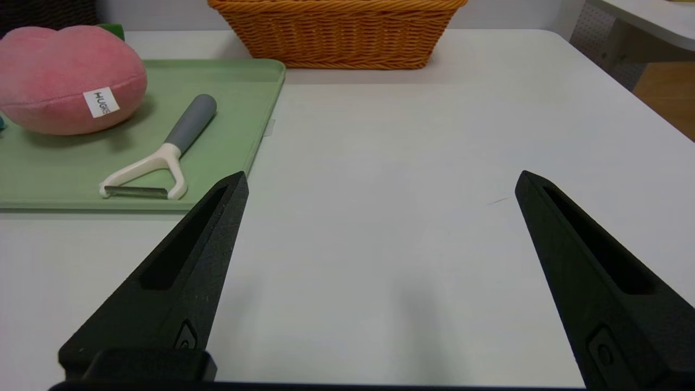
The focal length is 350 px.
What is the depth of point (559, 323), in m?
0.195
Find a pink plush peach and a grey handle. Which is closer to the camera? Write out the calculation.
Pink plush peach: at (68, 79), depth ~ 28.6 cm
Grey handle: at (192, 125), depth ~ 32.4 cm
Comparison: 28.6 < 32.4
Answer: pink plush peach
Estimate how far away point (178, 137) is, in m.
0.309
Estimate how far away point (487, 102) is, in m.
0.384
